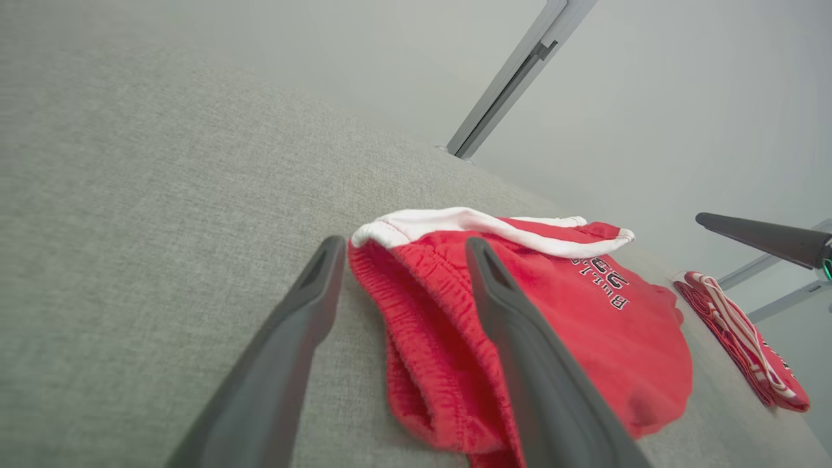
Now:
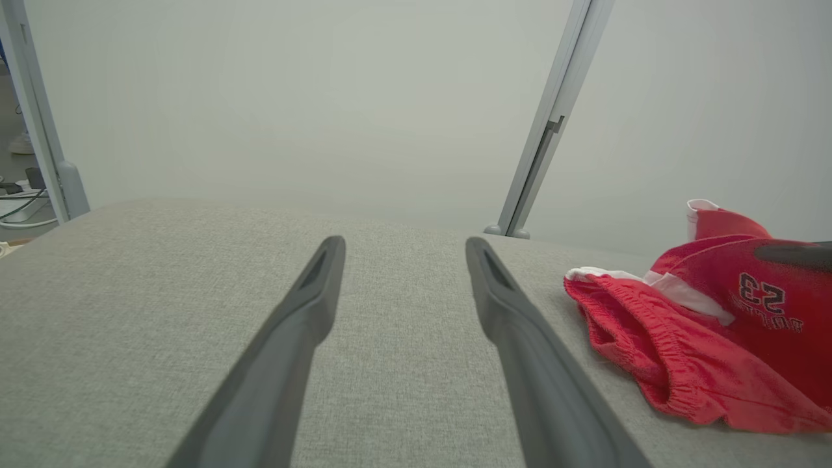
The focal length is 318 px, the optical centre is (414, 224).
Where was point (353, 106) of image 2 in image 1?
out of view
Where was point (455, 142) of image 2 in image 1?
[430, 30]
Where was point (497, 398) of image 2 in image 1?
hidden
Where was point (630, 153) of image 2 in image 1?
[601, 109]
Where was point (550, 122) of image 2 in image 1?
[539, 45]
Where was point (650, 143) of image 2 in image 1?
[624, 106]
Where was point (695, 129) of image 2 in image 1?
[668, 105]
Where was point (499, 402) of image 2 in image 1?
hidden
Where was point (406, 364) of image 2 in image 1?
hidden
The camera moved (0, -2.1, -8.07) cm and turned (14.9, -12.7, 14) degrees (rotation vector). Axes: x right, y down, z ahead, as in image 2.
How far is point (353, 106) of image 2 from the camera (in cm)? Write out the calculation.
Match in image 1: out of view, so can't triangulate
Depth ≈ 61.3 cm
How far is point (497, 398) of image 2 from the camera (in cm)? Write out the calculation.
Match in image 1: hidden, so can't triangulate
Depth ≈ 20.8 cm
